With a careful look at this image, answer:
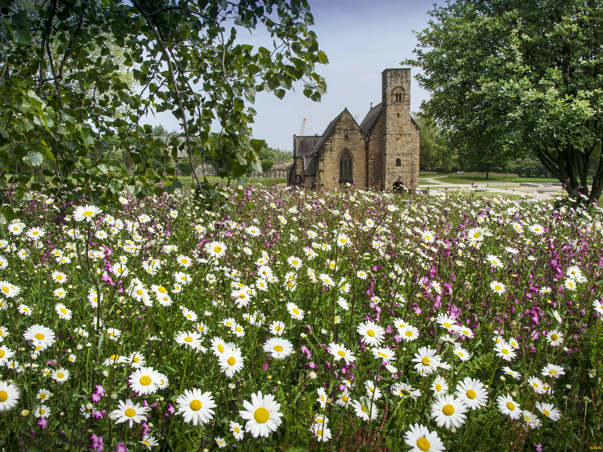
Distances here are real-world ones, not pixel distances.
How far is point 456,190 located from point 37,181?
9.00 metres

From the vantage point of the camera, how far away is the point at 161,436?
1.36 metres

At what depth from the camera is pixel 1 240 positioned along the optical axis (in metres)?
3.06

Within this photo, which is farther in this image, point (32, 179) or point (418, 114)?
point (418, 114)

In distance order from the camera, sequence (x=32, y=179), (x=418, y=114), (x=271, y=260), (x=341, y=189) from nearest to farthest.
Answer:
1. (x=32, y=179)
2. (x=271, y=260)
3. (x=341, y=189)
4. (x=418, y=114)

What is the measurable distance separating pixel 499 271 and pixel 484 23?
15.9m

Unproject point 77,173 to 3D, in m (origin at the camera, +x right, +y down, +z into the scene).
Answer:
(-1.92, -0.45, 2.80)

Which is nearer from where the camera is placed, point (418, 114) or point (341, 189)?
point (341, 189)

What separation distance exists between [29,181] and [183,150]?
1006 millimetres

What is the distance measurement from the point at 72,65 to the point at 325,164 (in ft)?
101

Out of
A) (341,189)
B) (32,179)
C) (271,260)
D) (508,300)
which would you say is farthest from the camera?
(341,189)

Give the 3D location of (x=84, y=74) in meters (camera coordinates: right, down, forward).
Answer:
(-1.92, -1.34, 2.90)

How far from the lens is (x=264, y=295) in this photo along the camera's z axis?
9.35 ft

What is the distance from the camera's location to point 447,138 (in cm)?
1960

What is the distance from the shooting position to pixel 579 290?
3.12 m

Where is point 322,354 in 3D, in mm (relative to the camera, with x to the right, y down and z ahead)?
(141, 868, 2228)

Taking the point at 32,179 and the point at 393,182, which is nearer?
the point at 32,179

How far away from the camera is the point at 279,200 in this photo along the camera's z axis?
7315 millimetres

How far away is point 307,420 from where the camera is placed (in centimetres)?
152

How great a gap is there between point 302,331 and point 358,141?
31687mm

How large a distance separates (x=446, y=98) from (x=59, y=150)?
18242mm

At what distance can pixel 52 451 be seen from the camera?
1.31m

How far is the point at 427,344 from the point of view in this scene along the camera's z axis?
8.09ft
